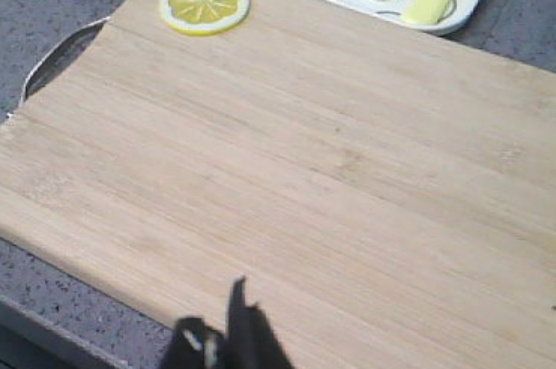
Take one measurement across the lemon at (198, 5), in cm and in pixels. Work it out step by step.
Real size ≈ 5.7 cm
Opposite edges: (160, 5), (248, 5)
Apparent size = 248 − 160 = 88 px
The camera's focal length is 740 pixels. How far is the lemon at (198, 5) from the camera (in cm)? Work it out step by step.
Depth = focal length × real size / apparent size = 740 × 5.7 / 88 = 47.9 cm
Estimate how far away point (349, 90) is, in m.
0.426
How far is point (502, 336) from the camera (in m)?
0.328
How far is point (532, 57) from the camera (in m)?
0.459
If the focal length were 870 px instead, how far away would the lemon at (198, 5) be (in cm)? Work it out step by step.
Depth = focal length × real size / apparent size = 870 × 5.7 / 88 = 56.4 cm
